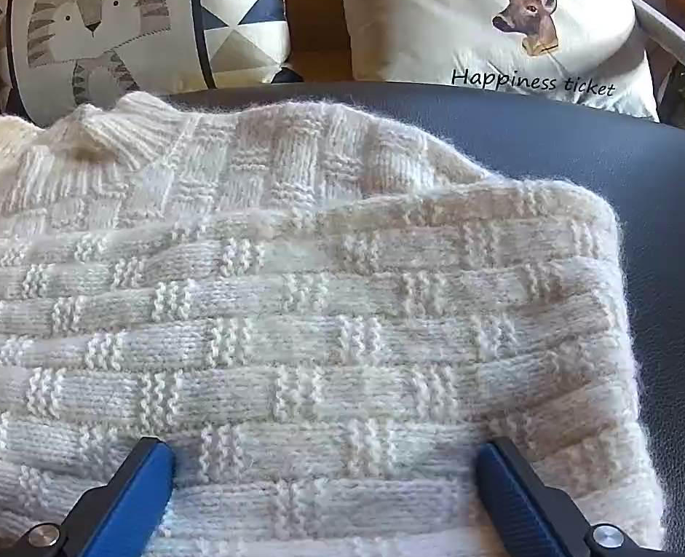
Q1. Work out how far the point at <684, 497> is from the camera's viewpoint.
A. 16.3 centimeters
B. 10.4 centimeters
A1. B

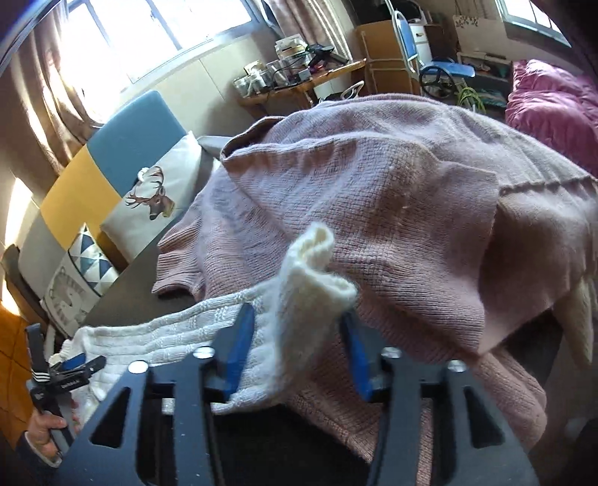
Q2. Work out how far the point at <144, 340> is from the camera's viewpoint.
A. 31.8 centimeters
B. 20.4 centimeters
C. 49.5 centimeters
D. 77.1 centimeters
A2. B

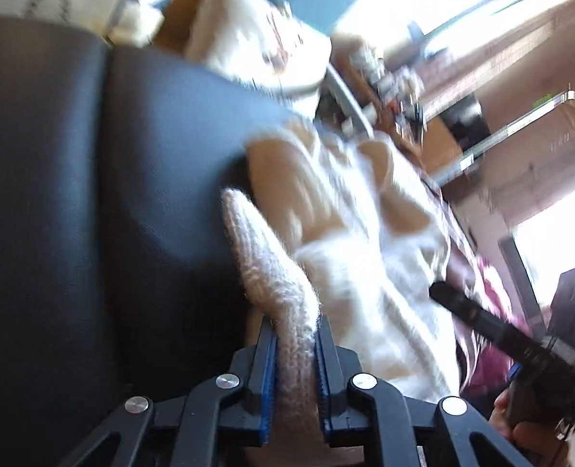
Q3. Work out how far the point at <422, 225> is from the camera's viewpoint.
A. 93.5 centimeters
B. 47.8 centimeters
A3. B

